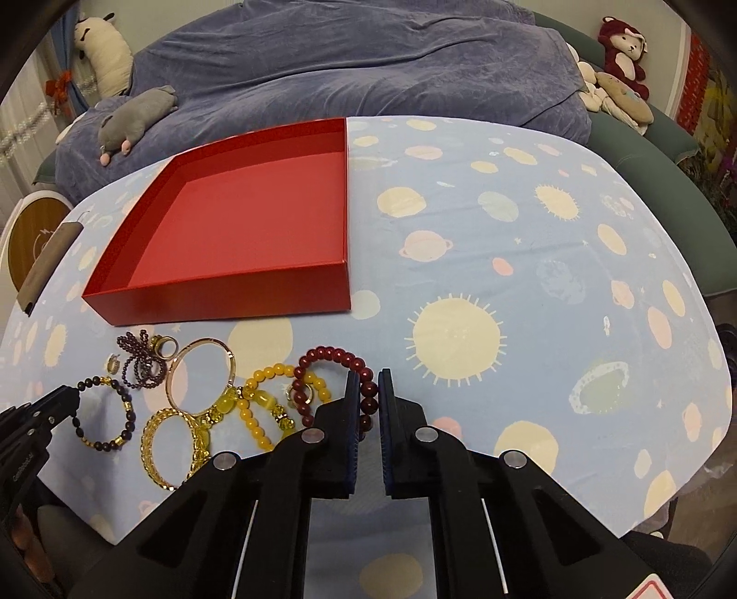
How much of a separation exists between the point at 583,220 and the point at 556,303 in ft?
0.506

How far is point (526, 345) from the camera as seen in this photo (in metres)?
0.180

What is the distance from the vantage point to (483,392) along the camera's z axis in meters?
0.164

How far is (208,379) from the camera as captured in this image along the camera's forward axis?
17.3cm

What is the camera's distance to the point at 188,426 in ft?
0.501

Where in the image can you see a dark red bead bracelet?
[331, 369]

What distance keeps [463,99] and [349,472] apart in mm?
986

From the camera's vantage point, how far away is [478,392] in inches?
6.49

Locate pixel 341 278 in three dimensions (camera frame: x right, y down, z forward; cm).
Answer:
(-1.7, -1.8, 16.4)

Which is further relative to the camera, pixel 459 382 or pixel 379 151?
pixel 379 151

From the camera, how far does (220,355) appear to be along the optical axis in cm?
18.3

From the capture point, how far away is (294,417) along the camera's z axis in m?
0.160

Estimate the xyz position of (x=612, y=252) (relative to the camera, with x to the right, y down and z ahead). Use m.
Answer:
(0.271, -0.064, 0.229)

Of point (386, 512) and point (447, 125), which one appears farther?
point (447, 125)

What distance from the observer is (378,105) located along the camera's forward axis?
0.700 meters

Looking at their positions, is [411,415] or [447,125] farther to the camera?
[447,125]

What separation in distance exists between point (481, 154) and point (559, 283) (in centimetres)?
22.0

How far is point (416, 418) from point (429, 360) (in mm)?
92
